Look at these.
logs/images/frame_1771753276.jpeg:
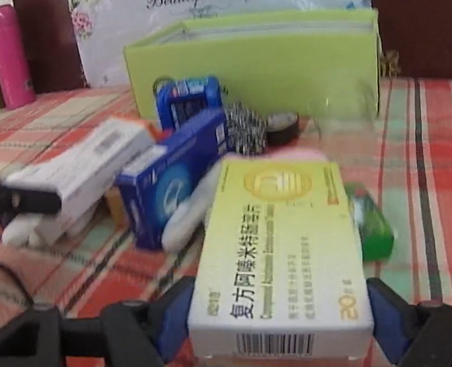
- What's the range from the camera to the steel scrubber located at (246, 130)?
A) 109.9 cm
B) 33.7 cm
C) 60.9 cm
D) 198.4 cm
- B
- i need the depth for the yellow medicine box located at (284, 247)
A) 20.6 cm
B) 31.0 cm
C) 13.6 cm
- C
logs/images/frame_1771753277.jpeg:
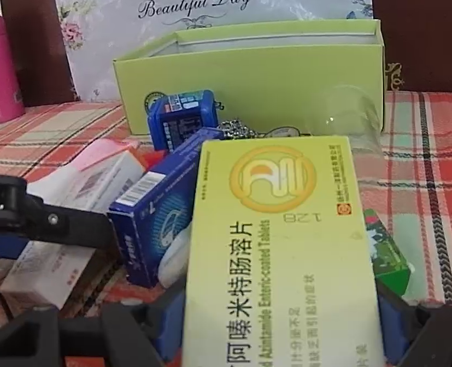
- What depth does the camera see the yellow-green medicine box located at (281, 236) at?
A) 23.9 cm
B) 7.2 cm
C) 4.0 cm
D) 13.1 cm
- D
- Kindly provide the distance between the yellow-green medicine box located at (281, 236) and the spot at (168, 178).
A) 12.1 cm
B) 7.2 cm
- A
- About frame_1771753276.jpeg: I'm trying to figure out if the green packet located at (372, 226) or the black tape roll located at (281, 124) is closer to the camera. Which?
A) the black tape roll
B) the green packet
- B
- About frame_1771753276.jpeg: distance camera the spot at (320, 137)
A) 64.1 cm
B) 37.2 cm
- B
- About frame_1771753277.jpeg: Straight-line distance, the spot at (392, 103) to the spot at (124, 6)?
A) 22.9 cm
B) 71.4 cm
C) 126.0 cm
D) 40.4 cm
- D
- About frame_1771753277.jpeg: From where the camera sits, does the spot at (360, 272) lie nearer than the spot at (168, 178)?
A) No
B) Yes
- B
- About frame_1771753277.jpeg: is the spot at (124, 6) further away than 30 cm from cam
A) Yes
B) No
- A
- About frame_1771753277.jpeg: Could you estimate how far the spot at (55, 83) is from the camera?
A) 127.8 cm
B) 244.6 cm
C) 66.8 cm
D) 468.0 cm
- C
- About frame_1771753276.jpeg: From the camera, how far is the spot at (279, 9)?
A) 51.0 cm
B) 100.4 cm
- A
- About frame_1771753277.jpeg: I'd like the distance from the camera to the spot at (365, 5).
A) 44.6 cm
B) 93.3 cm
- A
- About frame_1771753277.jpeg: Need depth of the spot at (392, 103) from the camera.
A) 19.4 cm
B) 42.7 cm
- B
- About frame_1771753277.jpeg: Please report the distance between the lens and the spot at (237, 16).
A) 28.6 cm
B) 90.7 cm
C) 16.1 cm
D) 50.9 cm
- D
